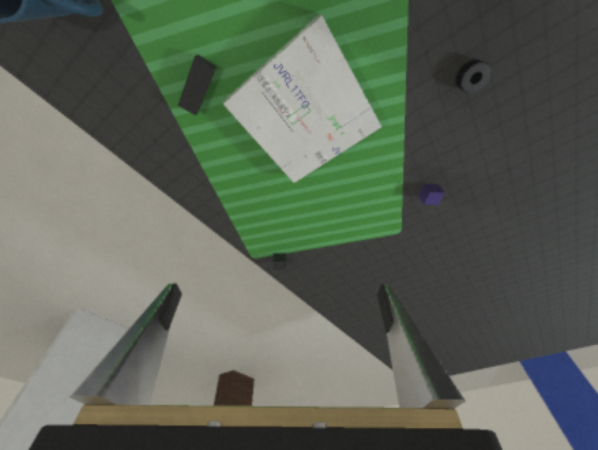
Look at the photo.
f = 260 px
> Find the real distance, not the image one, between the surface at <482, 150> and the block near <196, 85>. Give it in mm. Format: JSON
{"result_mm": 447}
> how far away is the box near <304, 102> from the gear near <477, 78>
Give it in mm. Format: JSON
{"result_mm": 232}
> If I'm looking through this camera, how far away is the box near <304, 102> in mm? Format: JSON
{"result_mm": 344}
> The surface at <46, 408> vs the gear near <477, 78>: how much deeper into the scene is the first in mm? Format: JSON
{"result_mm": 1311}
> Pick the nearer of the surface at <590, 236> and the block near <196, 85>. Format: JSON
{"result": "block near <196, 85>"}
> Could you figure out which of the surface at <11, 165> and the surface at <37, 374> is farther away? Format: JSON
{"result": "surface at <37, 374>"}
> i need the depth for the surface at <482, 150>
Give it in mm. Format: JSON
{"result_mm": 426}
